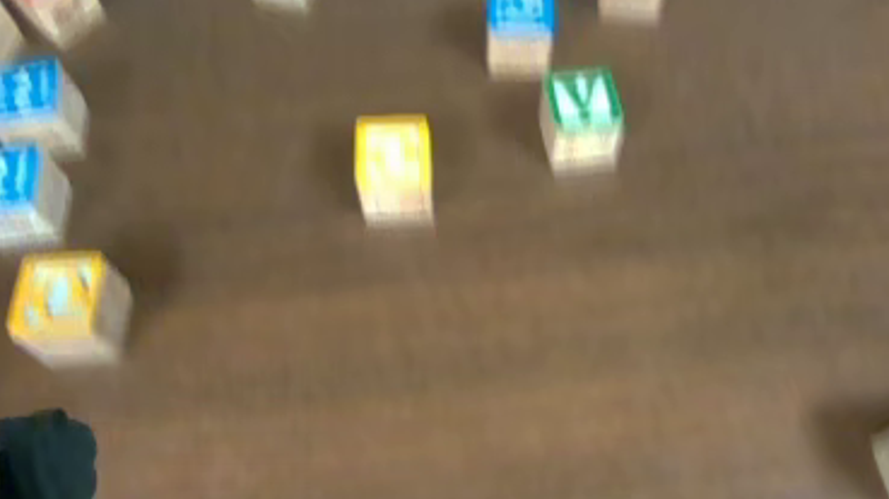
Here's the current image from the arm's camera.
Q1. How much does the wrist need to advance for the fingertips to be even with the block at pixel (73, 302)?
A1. 16.8 cm

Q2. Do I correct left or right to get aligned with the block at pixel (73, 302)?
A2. Left

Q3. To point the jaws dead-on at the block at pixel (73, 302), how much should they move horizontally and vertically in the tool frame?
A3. Left: 15.0 cm, down: 9.9 cm

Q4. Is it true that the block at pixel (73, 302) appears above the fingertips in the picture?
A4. Yes

